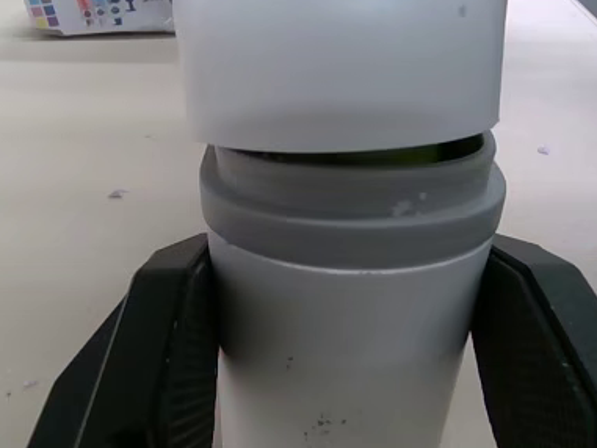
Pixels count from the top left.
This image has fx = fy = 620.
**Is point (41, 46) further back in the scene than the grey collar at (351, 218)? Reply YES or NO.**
YES

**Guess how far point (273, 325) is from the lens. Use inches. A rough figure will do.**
3 inches

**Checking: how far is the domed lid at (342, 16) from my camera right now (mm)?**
66 millimeters

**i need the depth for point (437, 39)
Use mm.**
68 millimeters

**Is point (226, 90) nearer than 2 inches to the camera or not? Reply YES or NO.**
NO

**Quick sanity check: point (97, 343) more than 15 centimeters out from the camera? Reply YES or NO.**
NO

